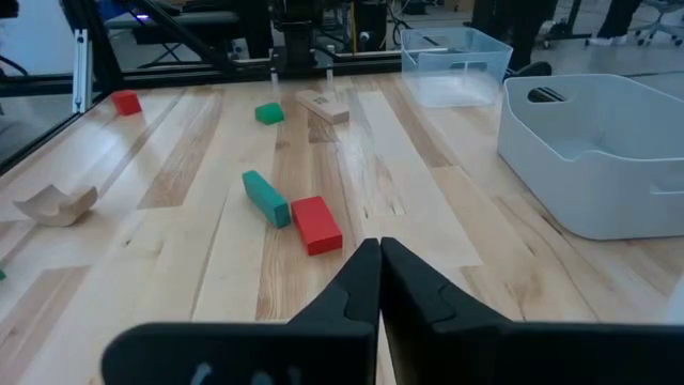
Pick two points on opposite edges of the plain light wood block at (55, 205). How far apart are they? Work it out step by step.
Physical size: about 3.9 cm
Opposite edges: (54, 226), (56, 187)
Size in the image = sqrt((56 - 54)^2 + (226 - 187)^2) = 39 px
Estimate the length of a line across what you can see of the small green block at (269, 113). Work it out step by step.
Physical size: about 4.0 cm
Opposite edges: (255, 117), (281, 110)
Size in the image = sqrt((281 - 255)^2 + (117 - 110)^2) = 27 px
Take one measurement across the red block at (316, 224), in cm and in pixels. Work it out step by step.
Physical size: about 3.1 cm
Opposite edges: (300, 232), (333, 217)
Size in the image = sqrt((333 - 300)^2 + (232 - 217)^2) = 36 px
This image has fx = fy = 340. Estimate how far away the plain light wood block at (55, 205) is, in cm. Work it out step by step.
Distance from the camera = focal length * physical size / size in the image = 340 * 3.9 / 39 = 34.0 cm
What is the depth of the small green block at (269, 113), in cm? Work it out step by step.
Distance from the camera = focal length * physical size / size in the image = 340 * 4.0 / 27 = 50.4 cm
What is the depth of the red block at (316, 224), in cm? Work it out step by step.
Distance from the camera = focal length * physical size / size in the image = 340 * 3.1 / 36 = 29.3 cm
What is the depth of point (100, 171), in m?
0.407
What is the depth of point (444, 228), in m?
0.310
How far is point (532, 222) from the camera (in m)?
0.312
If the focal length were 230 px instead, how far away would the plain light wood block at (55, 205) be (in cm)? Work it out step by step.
Distance from the camera = focal length * physical size / size in the image = 230 * 3.9 / 39 = 23.0 cm
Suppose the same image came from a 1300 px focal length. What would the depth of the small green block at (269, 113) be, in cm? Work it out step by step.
Distance from the camera = focal length * physical size / size in the image = 1300 * 4.0 / 27 = 192.6 cm
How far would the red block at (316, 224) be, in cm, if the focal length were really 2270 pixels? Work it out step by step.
Distance from the camera = focal length * physical size / size in the image = 2270 * 3.1 / 36 = 195.5 cm
